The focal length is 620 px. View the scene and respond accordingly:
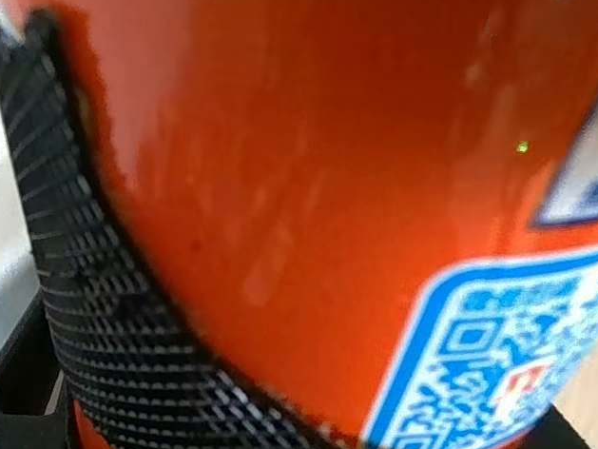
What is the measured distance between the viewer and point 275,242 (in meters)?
0.054

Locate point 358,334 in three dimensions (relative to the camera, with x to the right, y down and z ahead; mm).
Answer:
(5, 10, 58)

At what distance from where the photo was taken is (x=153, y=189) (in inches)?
2.08

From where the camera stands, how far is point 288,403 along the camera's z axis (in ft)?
0.204

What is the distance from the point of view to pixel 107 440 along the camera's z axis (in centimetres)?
7.1

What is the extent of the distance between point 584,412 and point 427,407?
0.310 m

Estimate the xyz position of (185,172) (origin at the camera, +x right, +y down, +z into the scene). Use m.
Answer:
(-0.010, -0.004, 0.052)

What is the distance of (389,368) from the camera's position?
6.0 centimetres

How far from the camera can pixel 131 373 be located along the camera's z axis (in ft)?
0.209

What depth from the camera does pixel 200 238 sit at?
0.054 meters

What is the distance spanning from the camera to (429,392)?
6.3 cm

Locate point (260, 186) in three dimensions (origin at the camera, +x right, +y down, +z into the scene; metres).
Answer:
(-0.003, -0.003, 0.052)

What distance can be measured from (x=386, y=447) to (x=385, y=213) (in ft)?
0.092

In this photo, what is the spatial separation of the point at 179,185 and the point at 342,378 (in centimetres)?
2.5

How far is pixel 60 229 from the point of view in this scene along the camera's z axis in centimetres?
5.8
